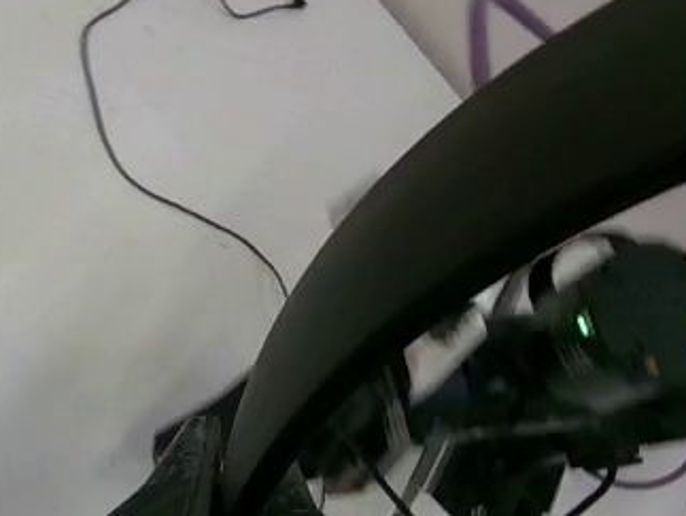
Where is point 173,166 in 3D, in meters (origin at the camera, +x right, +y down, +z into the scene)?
(-0.122, -0.064, 0.598)

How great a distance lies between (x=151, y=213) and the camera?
570 mm

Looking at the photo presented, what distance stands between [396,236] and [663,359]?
25.5 cm

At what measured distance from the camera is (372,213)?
9.0 centimetres

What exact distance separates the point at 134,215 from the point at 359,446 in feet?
0.92

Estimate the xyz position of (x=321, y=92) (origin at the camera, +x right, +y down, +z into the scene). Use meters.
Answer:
(-0.020, -0.141, 0.739)

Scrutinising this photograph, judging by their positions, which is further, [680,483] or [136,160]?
[680,483]

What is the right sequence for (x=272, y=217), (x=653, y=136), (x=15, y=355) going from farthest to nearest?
(x=272, y=217), (x=15, y=355), (x=653, y=136)

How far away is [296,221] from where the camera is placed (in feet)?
2.15

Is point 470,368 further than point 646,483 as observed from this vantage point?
No

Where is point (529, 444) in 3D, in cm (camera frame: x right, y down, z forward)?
(14.6, 14.7, 65.4)

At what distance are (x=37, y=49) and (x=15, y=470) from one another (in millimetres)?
286

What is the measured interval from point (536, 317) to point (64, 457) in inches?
10.90

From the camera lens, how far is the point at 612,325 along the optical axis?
1.010ft

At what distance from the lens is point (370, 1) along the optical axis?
0.84 metres

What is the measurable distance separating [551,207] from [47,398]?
0.45 m

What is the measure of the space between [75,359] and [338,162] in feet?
1.02

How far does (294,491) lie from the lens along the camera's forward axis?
0.11m

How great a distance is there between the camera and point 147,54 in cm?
62.6

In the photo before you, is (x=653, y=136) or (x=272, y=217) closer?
(x=653, y=136)

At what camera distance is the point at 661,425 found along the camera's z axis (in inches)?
15.11

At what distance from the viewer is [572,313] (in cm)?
31.9

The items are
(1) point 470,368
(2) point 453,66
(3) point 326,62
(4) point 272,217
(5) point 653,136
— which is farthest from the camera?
(2) point 453,66
